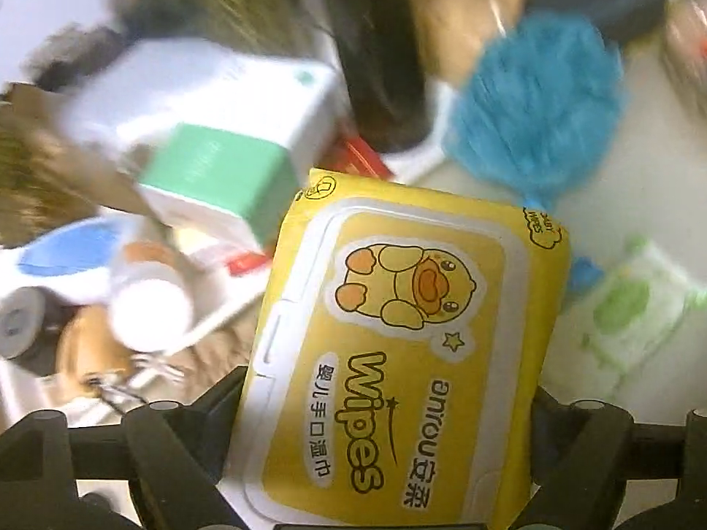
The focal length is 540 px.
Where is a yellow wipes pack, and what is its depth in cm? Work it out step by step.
Position in the image: (409, 312)
Endpoints: (254, 346), (532, 397)
Span in pixels = √((532 - 254)² + (397 - 346)²) = 283 px
Real span ≈ 6.5 cm
Distance from the camera = focal length · real span / span in pixels = 540 · 6.5 / 283 = 12.4 cm
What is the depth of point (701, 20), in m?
0.441
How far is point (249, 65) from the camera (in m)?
0.376
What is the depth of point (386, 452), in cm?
10.8
